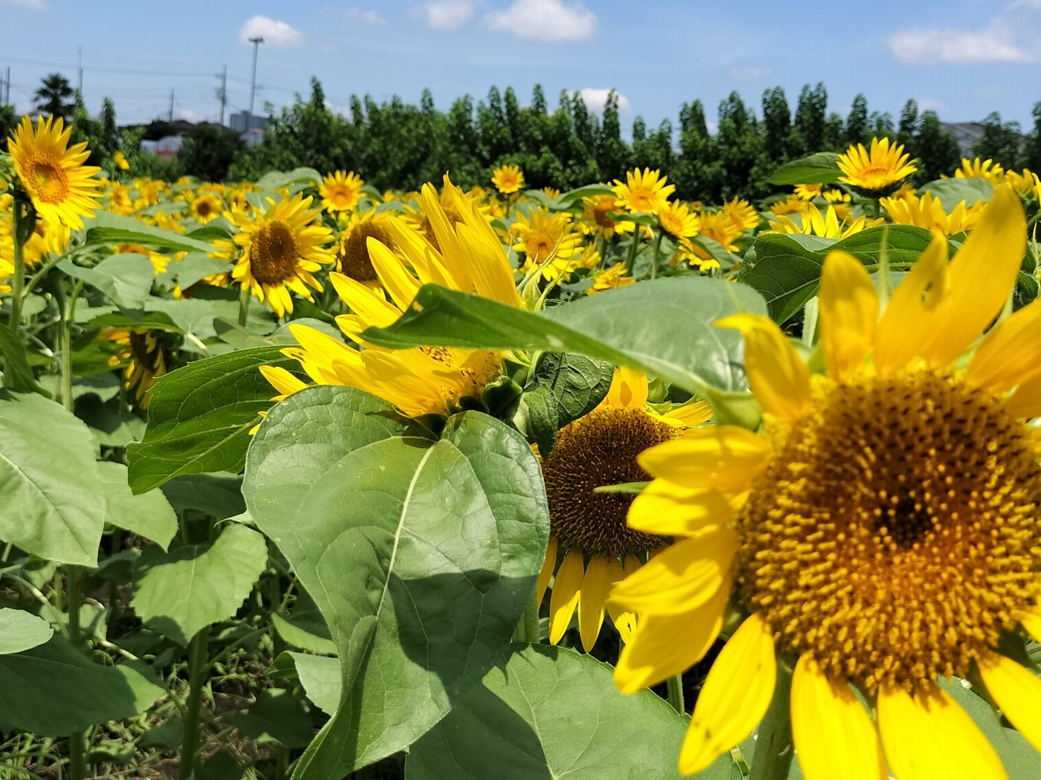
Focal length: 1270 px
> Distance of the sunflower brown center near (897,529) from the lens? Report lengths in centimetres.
49.6
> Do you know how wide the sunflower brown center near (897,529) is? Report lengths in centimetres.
11.3
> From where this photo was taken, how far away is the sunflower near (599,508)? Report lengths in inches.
31.3
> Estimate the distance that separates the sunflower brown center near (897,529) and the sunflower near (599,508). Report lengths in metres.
0.309
